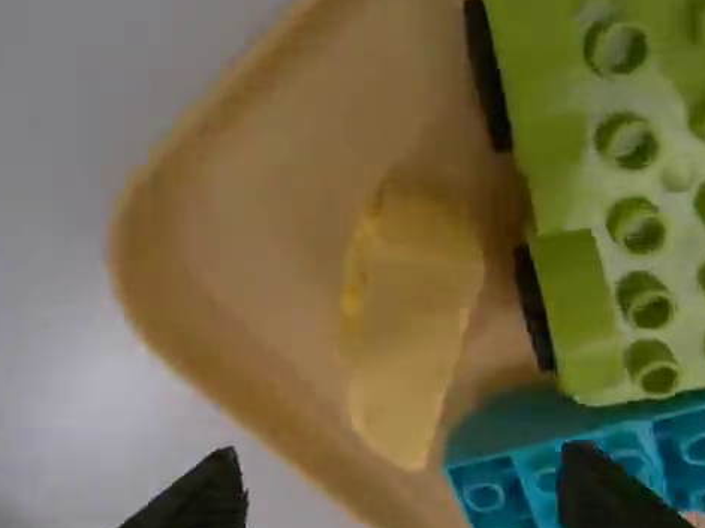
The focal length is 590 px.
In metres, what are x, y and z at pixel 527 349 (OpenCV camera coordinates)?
(0.042, 0.020, 0.136)

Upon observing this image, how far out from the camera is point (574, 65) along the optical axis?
0.293 feet

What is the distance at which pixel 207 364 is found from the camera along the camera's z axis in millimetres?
142

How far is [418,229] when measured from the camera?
107 millimetres

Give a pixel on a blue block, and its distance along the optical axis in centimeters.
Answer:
[523, 486], 13.6 centimeters

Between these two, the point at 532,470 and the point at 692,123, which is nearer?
the point at 692,123

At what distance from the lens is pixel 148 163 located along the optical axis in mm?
122

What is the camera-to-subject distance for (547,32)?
88 mm

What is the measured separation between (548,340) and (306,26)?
0.250 feet

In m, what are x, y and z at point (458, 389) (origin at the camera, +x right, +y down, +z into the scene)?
(0.027, 0.031, 0.145)

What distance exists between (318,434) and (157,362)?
4.6cm

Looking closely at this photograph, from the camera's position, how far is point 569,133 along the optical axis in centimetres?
9.4

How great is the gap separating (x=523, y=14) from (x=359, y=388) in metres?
0.07

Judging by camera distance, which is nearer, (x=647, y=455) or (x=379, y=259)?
(x=379, y=259)

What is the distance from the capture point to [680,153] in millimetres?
94

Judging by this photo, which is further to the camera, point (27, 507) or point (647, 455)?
point (27, 507)

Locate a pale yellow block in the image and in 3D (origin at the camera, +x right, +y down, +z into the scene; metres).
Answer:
[418,320], at (0.012, 0.010, 0.107)

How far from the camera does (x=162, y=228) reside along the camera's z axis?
0.13 metres

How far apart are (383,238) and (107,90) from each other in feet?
0.23
